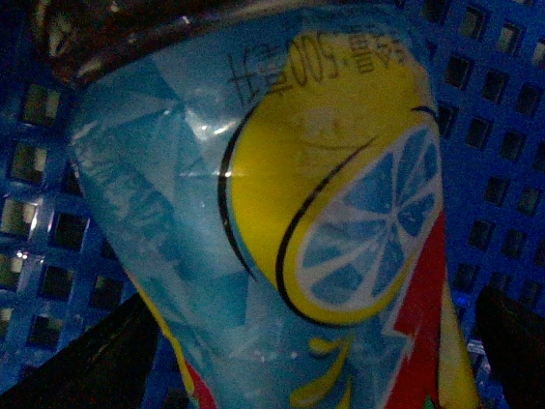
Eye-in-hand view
camera depth of the spot at (461, 154): 123 mm.
estimated depth of the spot at (207, 368): 62 mm.
the spot at (104, 373) depth: 74 mm.
nearer of the spot at (215, 110) and the spot at (479, 22): The spot at (215, 110).
lens-to-spot at (12, 118) distance: 97 mm.
